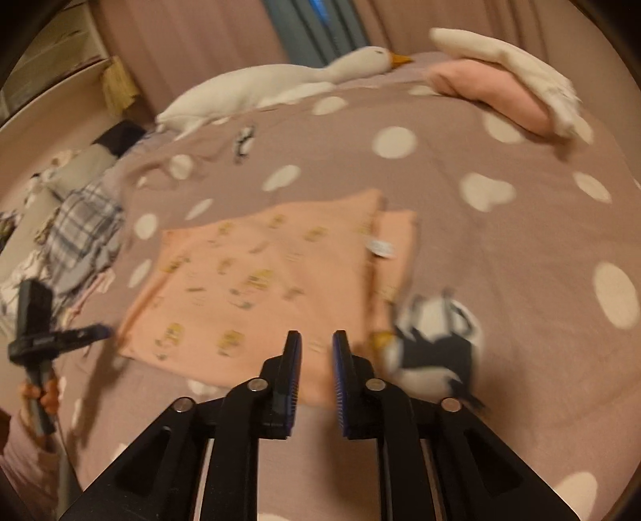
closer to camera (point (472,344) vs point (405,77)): point (472,344)
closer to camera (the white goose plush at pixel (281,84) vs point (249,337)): point (249,337)
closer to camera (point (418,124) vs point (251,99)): point (418,124)
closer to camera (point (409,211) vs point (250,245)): point (409,211)
